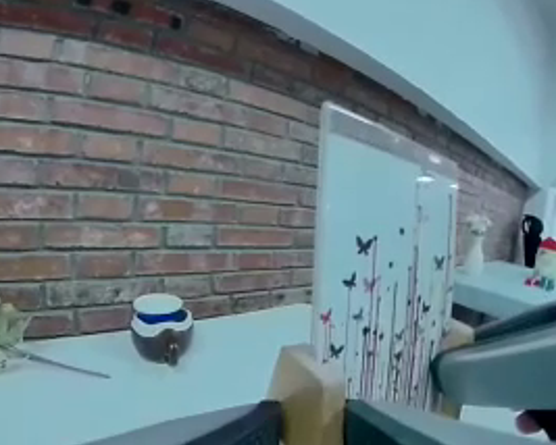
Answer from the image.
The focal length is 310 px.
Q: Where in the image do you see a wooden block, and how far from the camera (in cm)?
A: (307, 377), 9.9 centimetres
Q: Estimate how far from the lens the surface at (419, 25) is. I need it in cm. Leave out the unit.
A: 90.3
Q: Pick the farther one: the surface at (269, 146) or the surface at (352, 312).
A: surface at (269, 146)
